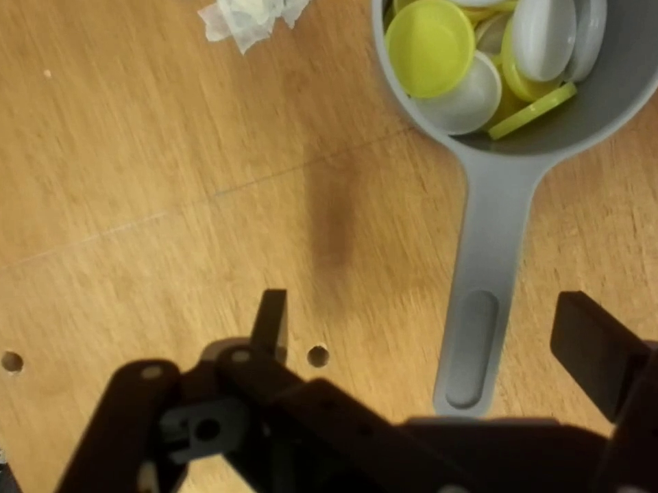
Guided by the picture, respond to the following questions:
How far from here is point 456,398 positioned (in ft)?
0.54

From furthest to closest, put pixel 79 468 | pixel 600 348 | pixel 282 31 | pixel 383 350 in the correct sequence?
pixel 383 350
pixel 282 31
pixel 600 348
pixel 79 468

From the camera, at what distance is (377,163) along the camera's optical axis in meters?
0.20

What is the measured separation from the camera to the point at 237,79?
0.643ft

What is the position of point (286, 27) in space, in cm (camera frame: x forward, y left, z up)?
(19.2, 1.6, 8.4)

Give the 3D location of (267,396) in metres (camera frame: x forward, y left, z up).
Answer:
(0.095, 0.012, -0.029)

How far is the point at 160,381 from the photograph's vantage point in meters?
0.10

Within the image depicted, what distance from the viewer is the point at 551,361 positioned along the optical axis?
8.64 inches

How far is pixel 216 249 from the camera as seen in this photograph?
0.686 ft

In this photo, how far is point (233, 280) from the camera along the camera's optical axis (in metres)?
0.21

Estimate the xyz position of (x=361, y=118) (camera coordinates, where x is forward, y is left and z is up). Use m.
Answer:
(0.199, -0.013, 0.051)

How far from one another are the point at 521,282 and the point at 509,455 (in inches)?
5.37

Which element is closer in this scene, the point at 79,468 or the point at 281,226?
the point at 79,468

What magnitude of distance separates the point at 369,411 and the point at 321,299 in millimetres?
124

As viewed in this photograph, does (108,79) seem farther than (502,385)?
No

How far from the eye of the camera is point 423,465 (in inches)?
2.92

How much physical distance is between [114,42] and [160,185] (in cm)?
5.7

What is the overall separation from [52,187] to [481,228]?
168mm

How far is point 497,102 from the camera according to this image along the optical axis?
6.75 inches

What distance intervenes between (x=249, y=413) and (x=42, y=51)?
170mm

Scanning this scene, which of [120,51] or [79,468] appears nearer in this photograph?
[79,468]

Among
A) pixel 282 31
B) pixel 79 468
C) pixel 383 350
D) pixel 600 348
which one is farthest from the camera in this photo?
pixel 383 350

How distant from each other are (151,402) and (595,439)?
0.08 meters
